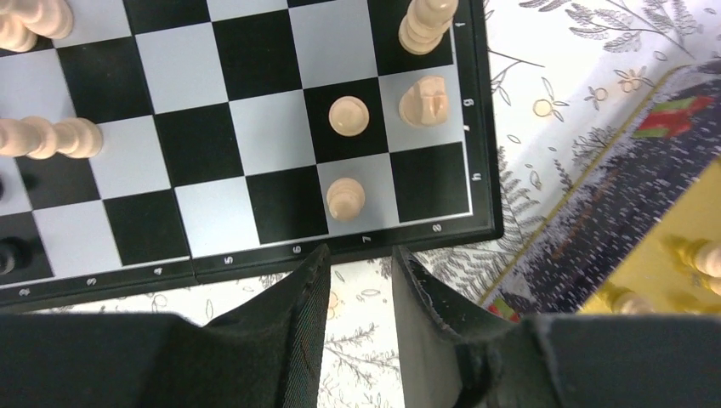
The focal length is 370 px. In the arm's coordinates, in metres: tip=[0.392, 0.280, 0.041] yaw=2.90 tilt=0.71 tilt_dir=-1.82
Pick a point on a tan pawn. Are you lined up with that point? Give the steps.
Tan pawn: pixel (343, 197)
Going straight down, the gripper lands at: (362, 243)
Gap right in the image ≈ -0.007 m
Gap up in the image ≈ 0.022 m
Image right, in the arm's axes = (cos(yaw), sin(yaw)) = (cos(2.90), sin(2.90)) = (-0.971, 0.239)
Image up, in the arm's axes = (-sin(yaw), cos(yaw)) = (-0.239, -0.971)
Move = gap right × image right + gap up × image up = -0.007 × (-0.971, 0.239) + 0.022 × (-0.239, -0.971) = (0.002, -0.023) m
Goal = tip + move = (0.392, 0.280) + (0.002, -0.023) = (0.394, 0.257) m
Length of the move = √(0.002² + (-0.023)²) = 0.023 m
Lined up (within 0.02 m)? 0.023 ≥ 0.02, so no
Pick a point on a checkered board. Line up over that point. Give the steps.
Checkered board: pixel (206, 80)
Going straight down, the gripper lands at: (362, 243)
Gap right in the image ≈ -0.064 m
Gap up in the image ≈ 0.071 m
Image right, in the arm's axes = (cos(yaw), sin(yaw)) = (cos(2.90), sin(2.90)) = (-0.971, 0.239)
Image up, in the arm's axes = (-sin(yaw), cos(yaw)) = (-0.239, -0.971)
Move = gap right × image right + gap up × image up = -0.064 × (-0.971, 0.239) + 0.071 × (-0.239, -0.971) = (0.045, -0.084) m
Goal = tip + move = (0.392, 0.280) + (0.045, -0.084) = (0.437, 0.196) m
Length of the move = √(0.045² + (-0.084)²) = 0.095 m
Lined up before the move (within 0.02 m)? 0.095 ≥ 0.02, so no
